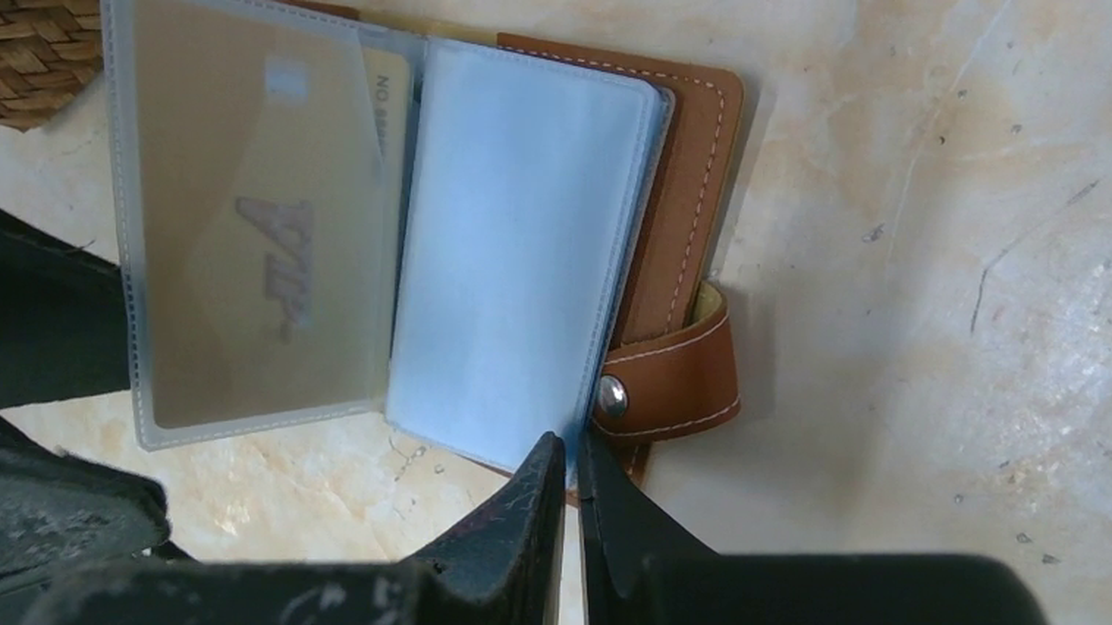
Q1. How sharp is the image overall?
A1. Slightly soft, but clear enough

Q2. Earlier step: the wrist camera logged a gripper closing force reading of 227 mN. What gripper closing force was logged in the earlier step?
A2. 227 mN

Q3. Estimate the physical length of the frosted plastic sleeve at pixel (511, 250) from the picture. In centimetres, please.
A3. ~9.4 cm

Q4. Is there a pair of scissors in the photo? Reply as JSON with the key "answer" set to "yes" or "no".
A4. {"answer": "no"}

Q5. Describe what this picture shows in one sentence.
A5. A brown leather card holder with white stitching lies open on a pale, mottled surface, showing its clear plastic sleeves, with dark gripper jaws reaching in from the bottom edge.

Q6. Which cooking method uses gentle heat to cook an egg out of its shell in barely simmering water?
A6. Poaching

